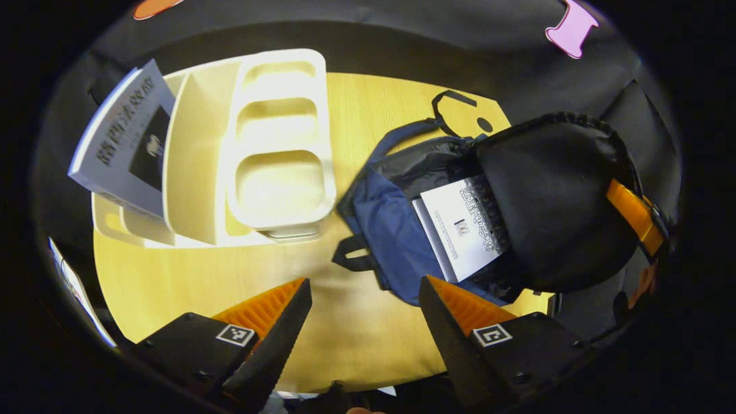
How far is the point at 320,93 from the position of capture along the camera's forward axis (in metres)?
0.203

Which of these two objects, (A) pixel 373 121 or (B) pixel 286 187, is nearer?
(B) pixel 286 187

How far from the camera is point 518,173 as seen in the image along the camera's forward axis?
24.2cm

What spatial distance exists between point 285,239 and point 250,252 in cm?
7.5

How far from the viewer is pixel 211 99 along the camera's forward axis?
216 millimetres

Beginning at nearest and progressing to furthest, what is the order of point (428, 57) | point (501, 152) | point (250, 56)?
point (250, 56) → point (501, 152) → point (428, 57)

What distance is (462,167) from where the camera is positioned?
36.4 cm

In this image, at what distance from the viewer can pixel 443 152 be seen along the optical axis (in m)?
0.324

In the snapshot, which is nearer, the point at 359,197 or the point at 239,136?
the point at 239,136

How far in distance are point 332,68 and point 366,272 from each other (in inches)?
20.34

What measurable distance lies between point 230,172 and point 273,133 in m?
0.063

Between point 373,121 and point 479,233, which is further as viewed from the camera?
point 373,121

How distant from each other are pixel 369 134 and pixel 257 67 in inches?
10.38

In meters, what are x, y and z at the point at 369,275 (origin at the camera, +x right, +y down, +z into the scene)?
(0.002, 0.123, 0.325)

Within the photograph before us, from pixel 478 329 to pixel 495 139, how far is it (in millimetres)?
284

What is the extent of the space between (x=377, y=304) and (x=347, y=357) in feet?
0.422

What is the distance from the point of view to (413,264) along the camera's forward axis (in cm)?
32.5

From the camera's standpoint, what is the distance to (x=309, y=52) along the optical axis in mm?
192

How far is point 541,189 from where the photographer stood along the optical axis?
0.700 feet

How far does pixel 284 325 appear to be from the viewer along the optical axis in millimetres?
91

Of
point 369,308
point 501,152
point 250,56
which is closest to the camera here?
point 250,56

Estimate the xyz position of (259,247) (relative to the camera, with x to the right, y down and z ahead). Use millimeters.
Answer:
(-170, 75, 305)

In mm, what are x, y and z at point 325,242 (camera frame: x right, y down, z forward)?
(-66, 62, 327)
